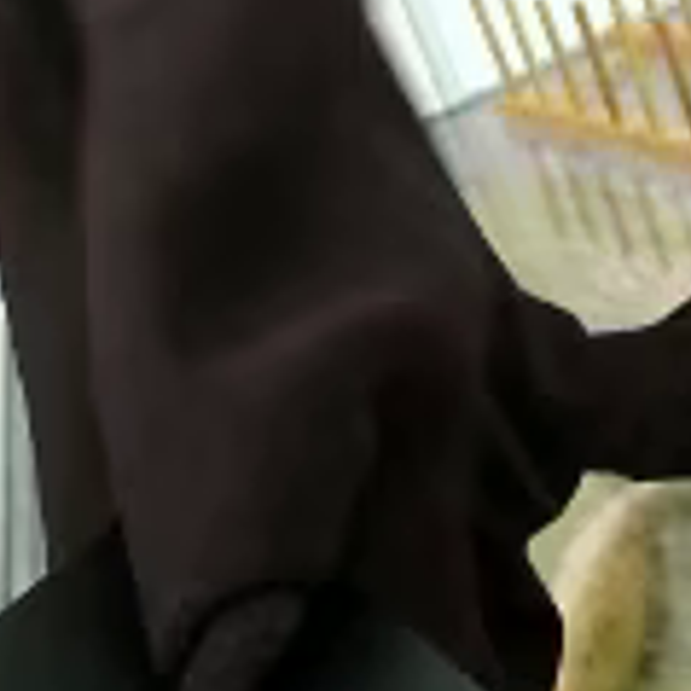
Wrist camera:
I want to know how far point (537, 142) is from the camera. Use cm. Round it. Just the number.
104
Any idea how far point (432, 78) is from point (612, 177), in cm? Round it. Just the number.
24
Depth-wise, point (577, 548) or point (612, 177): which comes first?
point (577, 548)
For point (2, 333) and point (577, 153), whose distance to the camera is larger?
point (2, 333)
